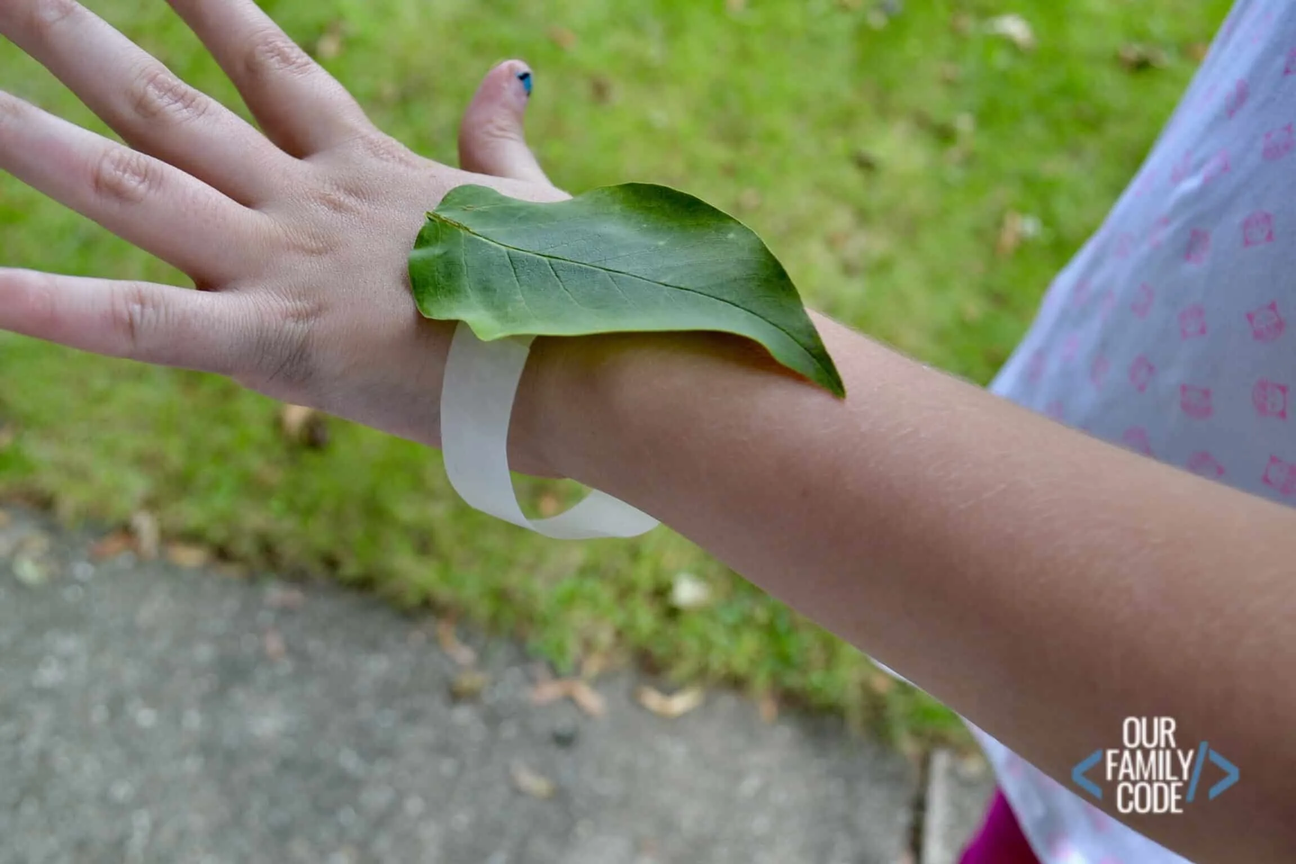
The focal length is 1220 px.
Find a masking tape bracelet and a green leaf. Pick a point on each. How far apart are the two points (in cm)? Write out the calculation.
Masking tape bracelet: at (487, 443), depth: about 23.9 cm
Green leaf: at (608, 272), depth: about 23.2 cm
Offset across the image: about 4.0 cm
Depth offset = 23.9 - 23.2 = 0.7 cm
Total distance = sqrt(offset across the image^2 + depth offset^2) = sqrt(4.0^2 + 0.7^2) = 4.1 cm
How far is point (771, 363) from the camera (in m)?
0.221
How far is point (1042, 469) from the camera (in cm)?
20.5
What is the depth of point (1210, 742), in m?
0.185
